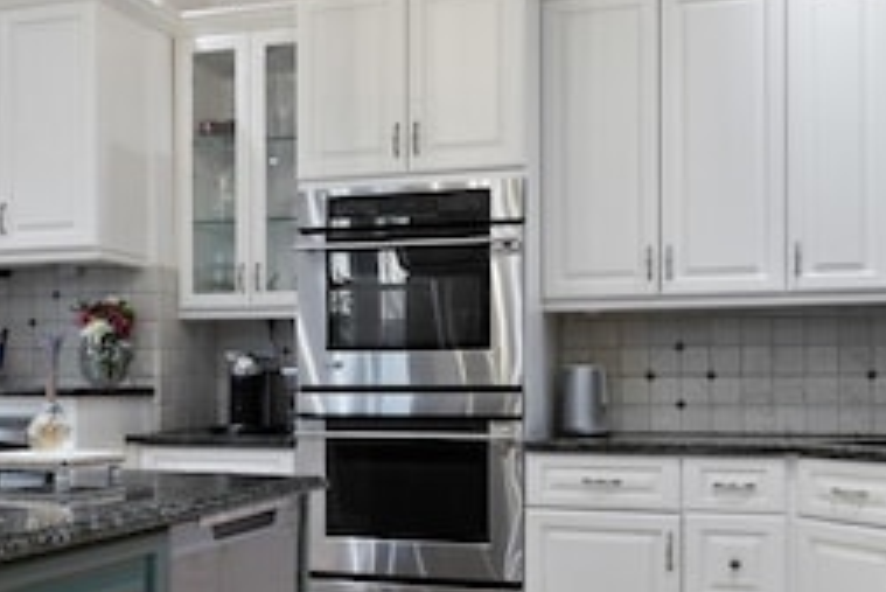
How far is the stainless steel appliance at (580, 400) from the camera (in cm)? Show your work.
Edge pixels: (583, 363), (583, 437)
Real span ≈ 25.0 cm
Apparent span = 437 − 363 = 74 px
Focal length ≈ 1180 px
Depth = focal length × real span ÷ apparent span = 1180 × 25.0 ÷ 74 = 398.6 cm
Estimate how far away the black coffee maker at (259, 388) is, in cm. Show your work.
Edge pixels: (255, 353), (255, 434)
Real span ≈ 29.9 cm
Apparent span = 434 − 353 = 81 px
Depth = focal length × real span ÷ apparent span = 1180 × 29.9 ÷ 81 = 435.6 cm
